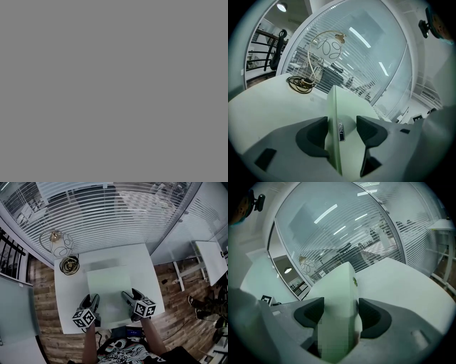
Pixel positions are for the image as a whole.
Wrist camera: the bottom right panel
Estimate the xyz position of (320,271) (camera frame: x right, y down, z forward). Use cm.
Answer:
(-21.3, -0.4, 52.9)

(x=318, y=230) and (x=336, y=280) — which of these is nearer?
(x=336, y=280)

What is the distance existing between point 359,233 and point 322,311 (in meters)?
0.470

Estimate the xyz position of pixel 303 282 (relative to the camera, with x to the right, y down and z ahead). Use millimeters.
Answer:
(-1214, 337, 1480)

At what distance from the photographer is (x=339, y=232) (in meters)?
0.358

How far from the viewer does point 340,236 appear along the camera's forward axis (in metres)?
0.371

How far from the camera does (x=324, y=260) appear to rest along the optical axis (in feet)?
1.558

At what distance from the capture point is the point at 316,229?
1.203ft

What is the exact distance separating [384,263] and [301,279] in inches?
165.93

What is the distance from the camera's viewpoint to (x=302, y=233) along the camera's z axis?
392 mm

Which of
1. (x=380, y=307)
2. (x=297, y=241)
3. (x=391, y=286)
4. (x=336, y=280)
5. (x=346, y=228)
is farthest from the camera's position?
(x=297, y=241)

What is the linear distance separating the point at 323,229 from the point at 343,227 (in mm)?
167

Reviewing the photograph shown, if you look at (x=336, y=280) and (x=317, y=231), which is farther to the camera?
(x=317, y=231)

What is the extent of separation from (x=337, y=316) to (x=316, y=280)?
1.924 ft

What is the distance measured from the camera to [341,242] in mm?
388

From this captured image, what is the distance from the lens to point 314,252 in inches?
17.89

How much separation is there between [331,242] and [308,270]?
0.950 ft

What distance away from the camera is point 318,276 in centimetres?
55.7

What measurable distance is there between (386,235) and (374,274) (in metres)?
0.345

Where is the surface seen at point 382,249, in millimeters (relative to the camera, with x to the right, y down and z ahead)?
(325, -178, 356)

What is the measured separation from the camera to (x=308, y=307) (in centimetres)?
5.0

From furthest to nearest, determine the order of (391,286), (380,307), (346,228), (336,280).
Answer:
(346,228), (391,286), (336,280), (380,307)

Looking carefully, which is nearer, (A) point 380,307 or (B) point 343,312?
(A) point 380,307
